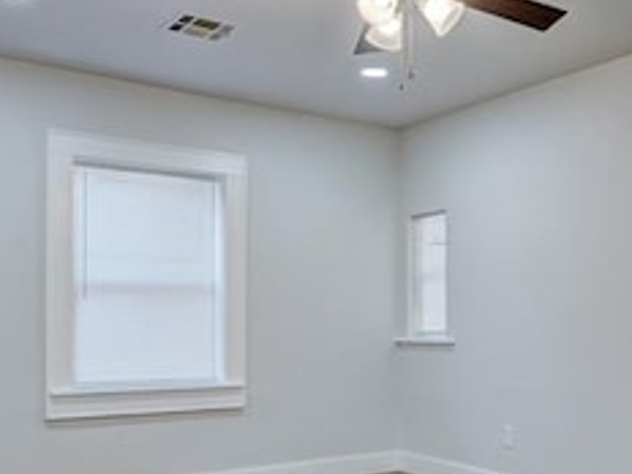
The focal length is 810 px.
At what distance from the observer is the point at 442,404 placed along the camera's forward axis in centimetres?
554

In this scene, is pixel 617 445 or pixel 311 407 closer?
pixel 617 445

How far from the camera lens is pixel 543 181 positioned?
4.85m

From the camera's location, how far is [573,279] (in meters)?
4.59

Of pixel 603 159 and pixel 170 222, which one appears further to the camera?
pixel 170 222

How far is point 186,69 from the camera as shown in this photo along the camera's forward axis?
490 centimetres

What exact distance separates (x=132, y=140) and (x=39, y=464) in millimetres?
1981

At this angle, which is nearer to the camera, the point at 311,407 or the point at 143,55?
the point at 143,55

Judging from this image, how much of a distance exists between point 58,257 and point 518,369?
111 inches

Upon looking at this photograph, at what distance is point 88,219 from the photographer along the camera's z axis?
16.7 ft

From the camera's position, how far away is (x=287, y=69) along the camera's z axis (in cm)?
480

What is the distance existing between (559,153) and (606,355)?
1236mm

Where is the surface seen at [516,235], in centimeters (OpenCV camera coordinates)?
(128, 0, 503)

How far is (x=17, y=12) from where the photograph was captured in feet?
13.6

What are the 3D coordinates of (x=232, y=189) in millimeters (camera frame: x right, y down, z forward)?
(-512, -286, 5459)

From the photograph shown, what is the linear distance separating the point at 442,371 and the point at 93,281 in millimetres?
2363

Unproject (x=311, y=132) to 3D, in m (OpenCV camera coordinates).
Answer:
(0.00, -0.71, 5.83)

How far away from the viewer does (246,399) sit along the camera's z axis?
5.38 metres

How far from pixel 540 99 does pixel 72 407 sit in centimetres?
332

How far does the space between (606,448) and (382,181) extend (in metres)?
2.65

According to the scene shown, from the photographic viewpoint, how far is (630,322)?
4197mm
